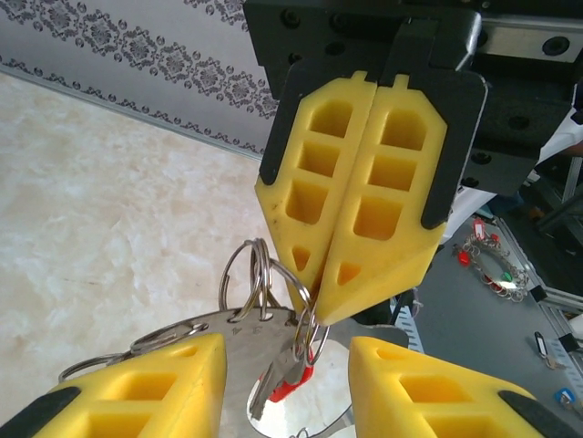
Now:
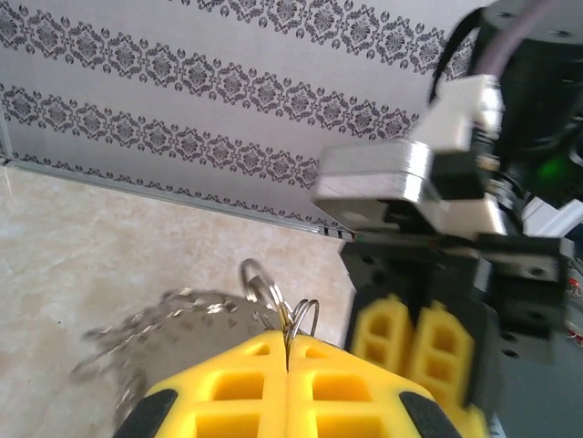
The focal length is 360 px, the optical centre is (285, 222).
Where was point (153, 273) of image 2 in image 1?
[92, 185]
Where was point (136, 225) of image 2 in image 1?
[72, 132]
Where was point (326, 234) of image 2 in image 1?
hidden
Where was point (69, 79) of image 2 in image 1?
out of view
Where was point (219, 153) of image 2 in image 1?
[174, 64]
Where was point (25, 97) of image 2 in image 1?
out of view
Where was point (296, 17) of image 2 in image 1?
out of view
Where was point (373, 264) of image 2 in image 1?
moved
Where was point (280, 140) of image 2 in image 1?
[243, 58]
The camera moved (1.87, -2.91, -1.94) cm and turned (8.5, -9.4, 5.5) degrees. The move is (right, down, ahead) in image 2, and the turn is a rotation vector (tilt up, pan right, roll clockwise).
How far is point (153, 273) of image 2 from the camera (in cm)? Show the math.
In image 1: (92, 185)
Lens distortion: small
With the camera's turn undone = (92, 185) rotated by (-8.5, 9.4, -5.5) degrees = (163, 254)
Shift in y = 254 - 273 = -19 px
Pixels from centre = 254 - 222 = 32 px
Depth = (focal length * move down - pixels from centre * move ahead) / shift = (360 * (-2.91) - 32 * (-1.94)) / (-19) = (-1047.6 - (-62.08)) / (-19) = -985.52 / (-19) = 51.9 cm
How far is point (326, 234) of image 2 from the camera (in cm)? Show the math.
In image 1: hidden, so can't triangulate
Depth: about 72.7 cm
